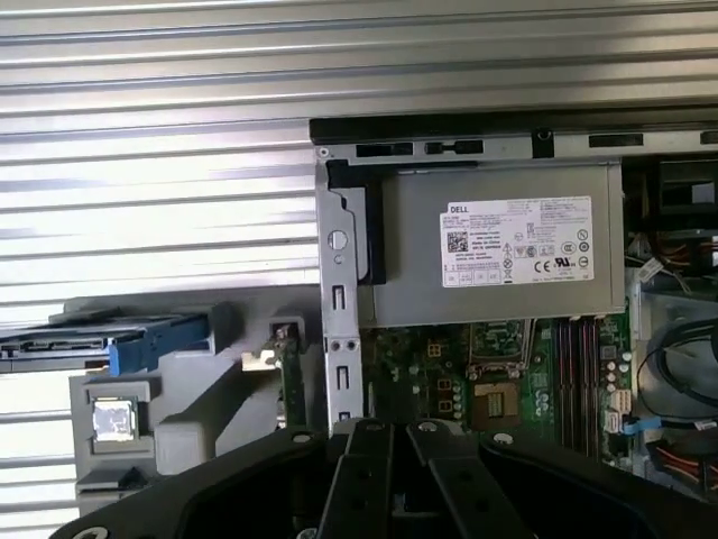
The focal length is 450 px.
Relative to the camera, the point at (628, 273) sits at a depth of 37.7 centimeters.
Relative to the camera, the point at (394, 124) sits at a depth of 21.0 centimeters.
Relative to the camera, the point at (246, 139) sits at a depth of 37.1 centimeters.
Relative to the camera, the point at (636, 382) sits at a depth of 38.5 centimeters.
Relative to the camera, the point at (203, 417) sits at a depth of 25.0 centimeters.
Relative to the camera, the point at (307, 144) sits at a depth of 37.2 centimeters.
